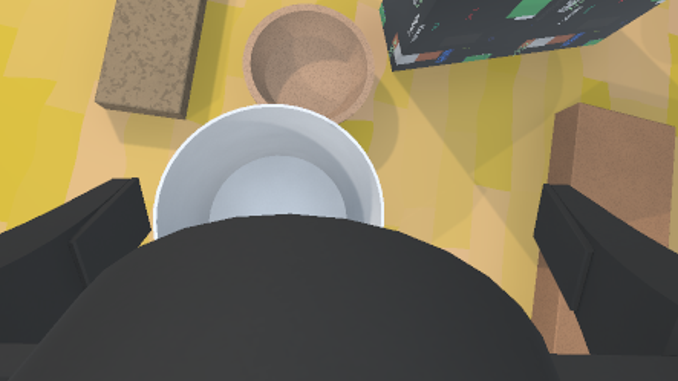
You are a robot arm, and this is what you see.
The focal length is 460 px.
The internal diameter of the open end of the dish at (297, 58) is 7.1 cm.
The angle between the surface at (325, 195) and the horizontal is 0°.
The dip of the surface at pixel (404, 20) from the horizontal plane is 90°.
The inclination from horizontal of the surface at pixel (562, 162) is 90°.
